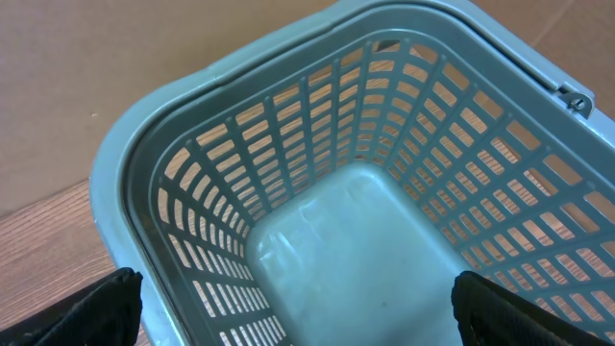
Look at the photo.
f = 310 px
<question>How distant is the point at (x=295, y=273) from the grey basket at (x=125, y=164) in mm? Number only.</question>
<answer>280</answer>
<question>Please give distance of the point at (x=434, y=98) from the point at (x=466, y=108). Measure in mm. Number only.</question>
<answer>31</answer>
<question>how far away is the point at (x=147, y=272) from the camera in this shot
Measure in mm. Number only.</question>
<answer>166</answer>
<question>is the grey basket at (x=125, y=164) further away than 100 mm from cam
True or false?</question>
<answer>True.</answer>
<question>Along the viewing direction, how far away is the point at (x=501, y=142) in mm? Number only.</question>
<answer>285</answer>
